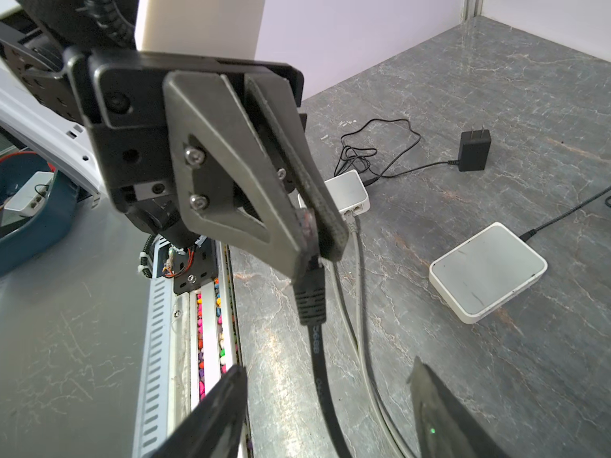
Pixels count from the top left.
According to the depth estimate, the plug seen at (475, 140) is 14.2 in from the camera.
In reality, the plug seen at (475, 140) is 1.6 in wide.
